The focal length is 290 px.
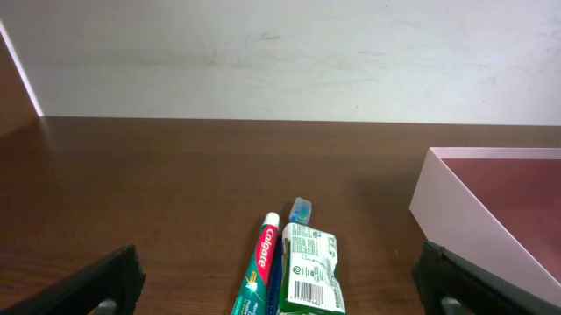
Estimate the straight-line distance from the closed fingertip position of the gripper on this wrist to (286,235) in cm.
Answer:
18.7

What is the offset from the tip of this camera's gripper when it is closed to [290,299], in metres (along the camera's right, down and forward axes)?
(0.008, 0.076, 0.124)

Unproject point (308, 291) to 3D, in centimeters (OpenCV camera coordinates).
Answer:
(2.1, 10.7, 22.7)

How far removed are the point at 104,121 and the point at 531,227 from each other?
757 millimetres

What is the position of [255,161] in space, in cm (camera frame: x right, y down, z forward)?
(-4.3, 0.5, 47.5)

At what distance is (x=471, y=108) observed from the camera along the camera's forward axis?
1.985 ft

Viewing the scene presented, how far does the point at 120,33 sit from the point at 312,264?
1.819ft

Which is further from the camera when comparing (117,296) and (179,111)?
(179,111)

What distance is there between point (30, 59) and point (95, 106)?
139 millimetres

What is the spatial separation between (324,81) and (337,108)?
67 mm

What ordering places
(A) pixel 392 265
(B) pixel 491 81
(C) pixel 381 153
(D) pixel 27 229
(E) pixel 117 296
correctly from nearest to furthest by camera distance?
(E) pixel 117 296
(A) pixel 392 265
(D) pixel 27 229
(C) pixel 381 153
(B) pixel 491 81

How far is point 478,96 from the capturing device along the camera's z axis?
59.1 cm

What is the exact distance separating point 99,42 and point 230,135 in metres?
0.31

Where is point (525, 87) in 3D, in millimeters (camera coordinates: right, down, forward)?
(501, -145, 579)

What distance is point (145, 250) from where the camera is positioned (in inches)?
12.11

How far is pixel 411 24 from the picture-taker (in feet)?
1.71

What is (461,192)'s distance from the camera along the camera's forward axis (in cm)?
26.8

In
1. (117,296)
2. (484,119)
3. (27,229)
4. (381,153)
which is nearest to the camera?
(117,296)

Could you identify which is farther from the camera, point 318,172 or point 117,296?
point 318,172

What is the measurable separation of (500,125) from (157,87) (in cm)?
74.7

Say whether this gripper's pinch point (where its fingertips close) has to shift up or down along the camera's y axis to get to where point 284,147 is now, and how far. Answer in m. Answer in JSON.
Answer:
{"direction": "up", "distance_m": 0.054}

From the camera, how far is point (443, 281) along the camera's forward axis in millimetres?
79

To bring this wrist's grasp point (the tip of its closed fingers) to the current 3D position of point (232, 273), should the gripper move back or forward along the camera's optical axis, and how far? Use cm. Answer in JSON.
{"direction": "forward", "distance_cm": 19.0}

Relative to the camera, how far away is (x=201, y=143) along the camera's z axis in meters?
0.53

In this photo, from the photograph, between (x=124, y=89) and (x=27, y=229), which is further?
(x=124, y=89)

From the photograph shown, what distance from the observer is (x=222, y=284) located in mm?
273

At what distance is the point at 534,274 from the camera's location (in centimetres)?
19.5
